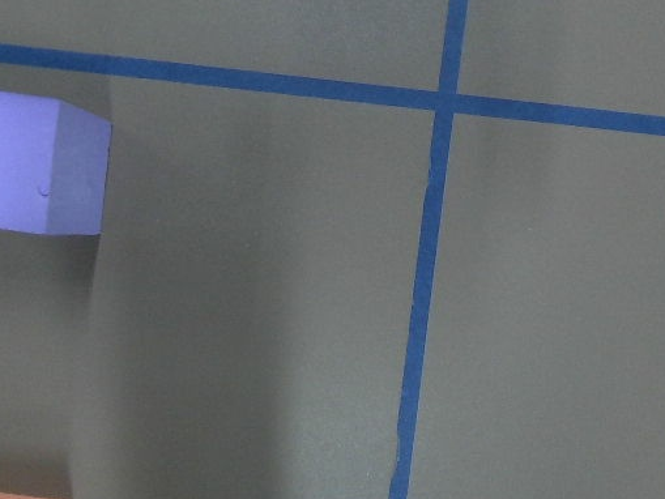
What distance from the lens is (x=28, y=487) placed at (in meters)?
0.338

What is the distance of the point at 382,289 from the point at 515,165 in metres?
0.099

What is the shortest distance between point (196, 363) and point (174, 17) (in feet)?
0.617

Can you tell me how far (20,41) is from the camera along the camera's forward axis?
330mm

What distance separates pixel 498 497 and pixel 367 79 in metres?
0.242

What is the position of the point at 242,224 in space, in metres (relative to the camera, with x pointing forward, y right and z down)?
(0.330, -0.049, -0.014)

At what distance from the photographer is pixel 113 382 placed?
0.335m

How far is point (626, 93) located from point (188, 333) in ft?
0.892

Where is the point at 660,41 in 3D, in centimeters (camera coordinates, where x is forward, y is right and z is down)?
(32.3, 17.7, -11.3)

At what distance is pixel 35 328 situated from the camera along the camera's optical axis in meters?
0.334

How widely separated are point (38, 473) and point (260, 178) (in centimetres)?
20.6

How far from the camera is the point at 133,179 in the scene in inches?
13.02

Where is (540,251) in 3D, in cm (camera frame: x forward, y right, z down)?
(32.8, 11.4, 0.1)

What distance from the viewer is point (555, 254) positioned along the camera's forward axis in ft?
1.076

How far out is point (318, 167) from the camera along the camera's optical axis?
0.329 meters

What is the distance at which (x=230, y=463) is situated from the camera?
335 millimetres

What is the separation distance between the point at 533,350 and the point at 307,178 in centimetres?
15.6

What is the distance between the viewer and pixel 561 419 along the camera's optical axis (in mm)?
331
